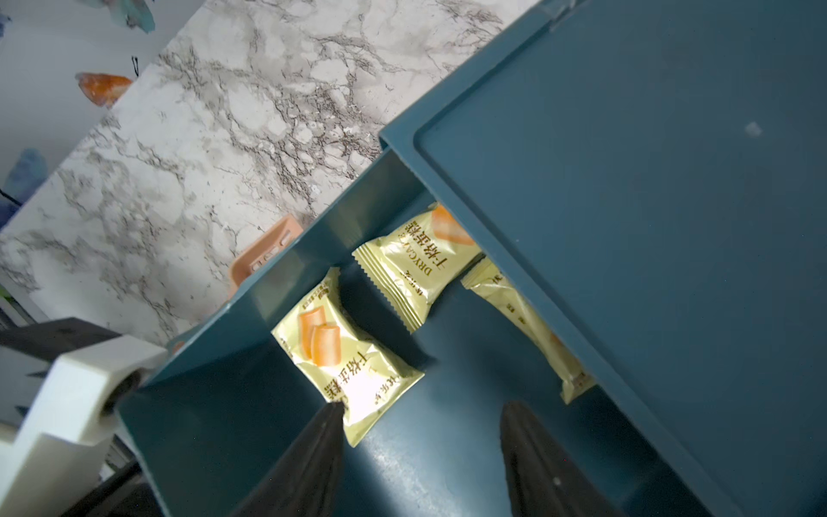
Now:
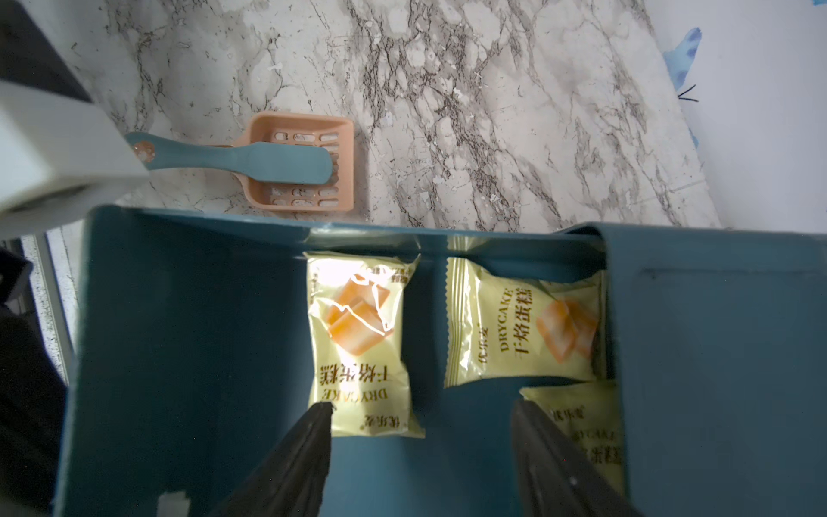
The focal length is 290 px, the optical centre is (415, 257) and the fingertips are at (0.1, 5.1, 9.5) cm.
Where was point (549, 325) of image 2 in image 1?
[444, 228]
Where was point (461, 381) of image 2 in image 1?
[420, 318]
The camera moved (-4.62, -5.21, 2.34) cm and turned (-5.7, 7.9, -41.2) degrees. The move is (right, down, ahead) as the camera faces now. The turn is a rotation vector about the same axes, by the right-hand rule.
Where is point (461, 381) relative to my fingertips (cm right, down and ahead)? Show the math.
Same point in image 1: (420, 318)
Lens distortion: small
Without the rotation = (420, 318) rotated by (5.7, -7.9, 41.2) degrees = (352, 266)
Shift in y = 266 - 381 = -115 px
Pixels from centre = 266 - 257 = 9 px
Depth = (focal length × move down - pixels from centre × move ahead) / shift = (290 × (-5.21) - 9 × 2.34) / (-115) = (-1510.9 - 21.06) / (-115) = -1531.96 / (-115) = 13.3 cm
Right of the camera ≈ 2.1 cm
Down from the camera ≈ 5.3 cm
From the fingertips = (right, down, depth) - fingertips = (2.1, 5.3, 13.3) - (0.1, 5.1, 9.5) = (2.0, 0.2, 3.8) cm
If I closed now, would that point be between the fingertips? no
